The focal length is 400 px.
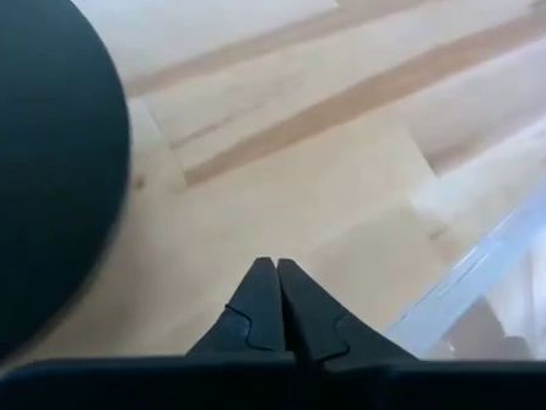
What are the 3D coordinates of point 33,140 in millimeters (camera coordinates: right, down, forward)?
(-69, -18, 109)

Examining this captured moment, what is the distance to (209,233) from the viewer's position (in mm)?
149

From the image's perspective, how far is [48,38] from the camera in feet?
0.388

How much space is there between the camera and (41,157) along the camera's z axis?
0.108 meters

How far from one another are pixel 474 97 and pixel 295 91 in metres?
0.105

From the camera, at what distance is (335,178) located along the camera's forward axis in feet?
0.575

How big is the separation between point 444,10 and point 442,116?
0.070 metres

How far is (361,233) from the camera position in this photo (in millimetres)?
172

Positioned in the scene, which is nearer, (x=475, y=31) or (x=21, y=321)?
(x=21, y=321)

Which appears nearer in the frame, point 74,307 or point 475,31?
point 74,307

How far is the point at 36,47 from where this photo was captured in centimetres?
11.6

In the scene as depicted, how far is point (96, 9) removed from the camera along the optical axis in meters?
0.159

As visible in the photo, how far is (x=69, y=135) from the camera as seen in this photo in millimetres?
113

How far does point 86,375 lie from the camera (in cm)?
3.3

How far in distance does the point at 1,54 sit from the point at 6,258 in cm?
6.1

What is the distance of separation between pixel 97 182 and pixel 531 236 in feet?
0.669

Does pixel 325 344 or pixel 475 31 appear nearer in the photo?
pixel 325 344

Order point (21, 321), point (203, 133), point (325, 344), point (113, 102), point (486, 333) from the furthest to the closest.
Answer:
point (486, 333), point (203, 133), point (113, 102), point (21, 321), point (325, 344)

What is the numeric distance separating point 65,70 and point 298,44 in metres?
0.110

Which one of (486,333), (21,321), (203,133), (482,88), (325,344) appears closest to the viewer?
(325,344)

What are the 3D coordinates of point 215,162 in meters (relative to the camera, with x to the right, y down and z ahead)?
(-0.023, -0.017, 0.158)

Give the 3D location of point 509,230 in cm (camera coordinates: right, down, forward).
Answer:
(11.6, 1.2, 20.2)

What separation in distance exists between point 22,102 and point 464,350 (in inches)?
7.53
